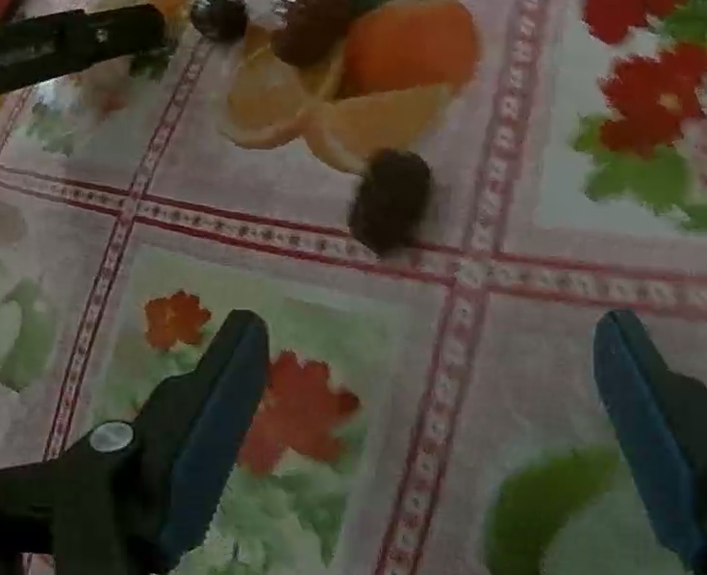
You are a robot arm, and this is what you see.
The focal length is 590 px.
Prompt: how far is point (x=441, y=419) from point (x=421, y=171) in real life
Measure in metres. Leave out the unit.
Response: 0.059

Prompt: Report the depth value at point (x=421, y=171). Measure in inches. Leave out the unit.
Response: 5.6

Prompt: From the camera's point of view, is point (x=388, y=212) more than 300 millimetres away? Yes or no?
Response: no

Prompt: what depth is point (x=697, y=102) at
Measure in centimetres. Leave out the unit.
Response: 12.4

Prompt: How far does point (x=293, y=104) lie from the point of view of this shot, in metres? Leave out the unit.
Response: 0.176

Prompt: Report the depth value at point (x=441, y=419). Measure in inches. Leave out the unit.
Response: 5.2

